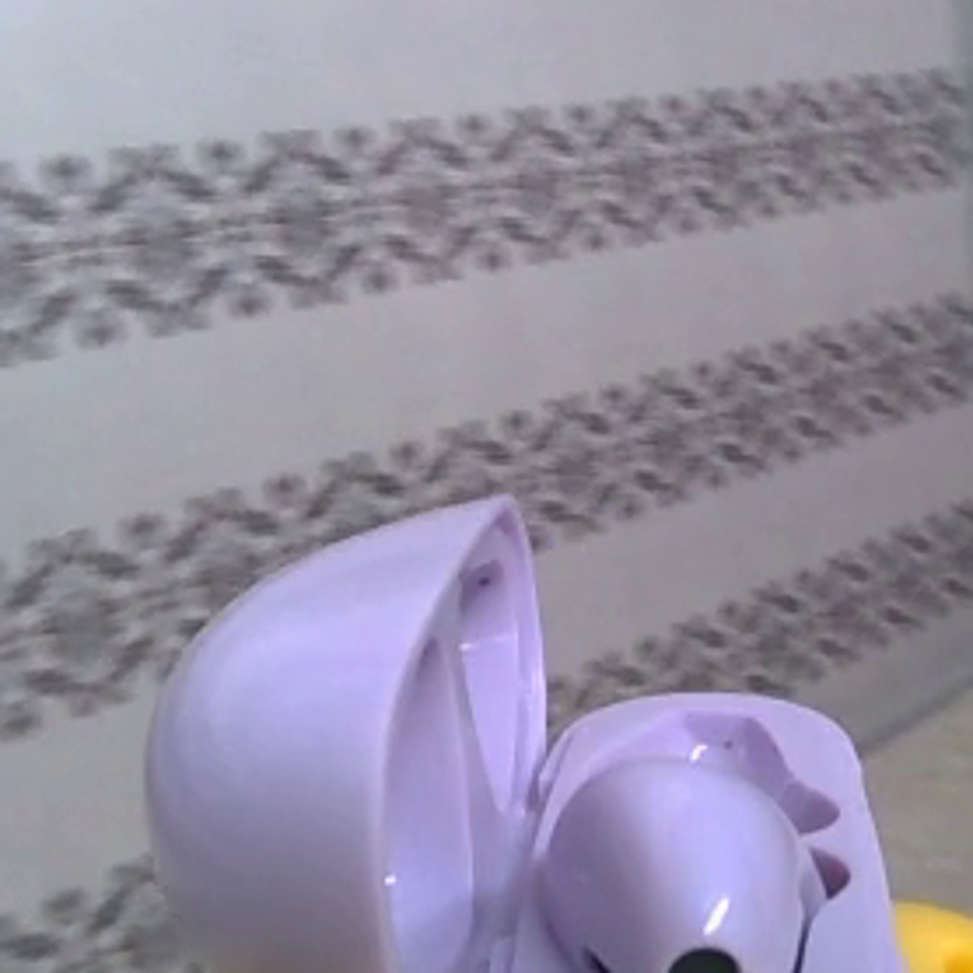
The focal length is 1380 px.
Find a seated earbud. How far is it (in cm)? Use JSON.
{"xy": [680, 883], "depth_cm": 6.5}
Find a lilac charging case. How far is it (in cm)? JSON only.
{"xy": [358, 796], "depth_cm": 5.9}
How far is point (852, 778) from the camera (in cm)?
8.5
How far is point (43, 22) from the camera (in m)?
0.48
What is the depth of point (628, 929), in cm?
6.5
